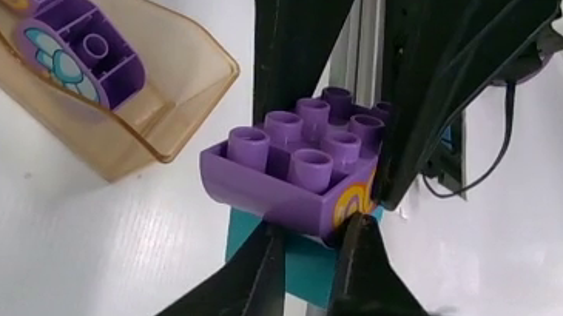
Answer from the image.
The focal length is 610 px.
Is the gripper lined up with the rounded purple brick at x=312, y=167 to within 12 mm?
nope

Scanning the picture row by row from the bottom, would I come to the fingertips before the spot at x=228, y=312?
nope

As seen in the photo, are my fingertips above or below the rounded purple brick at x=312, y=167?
below

